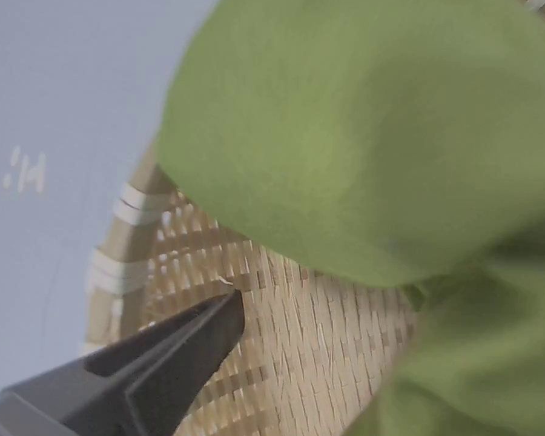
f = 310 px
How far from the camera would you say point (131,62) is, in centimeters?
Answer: It's roughly 19.6 cm from the lens.
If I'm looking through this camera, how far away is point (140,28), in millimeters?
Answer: 197 mm, roughly.
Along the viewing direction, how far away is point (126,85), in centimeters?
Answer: Close to 19.6 cm.
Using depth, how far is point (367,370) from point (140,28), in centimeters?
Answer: 24.9 cm or so.
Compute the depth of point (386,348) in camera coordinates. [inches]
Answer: Roughly 5.8 in from the viewpoint.
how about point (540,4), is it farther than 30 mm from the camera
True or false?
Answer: True
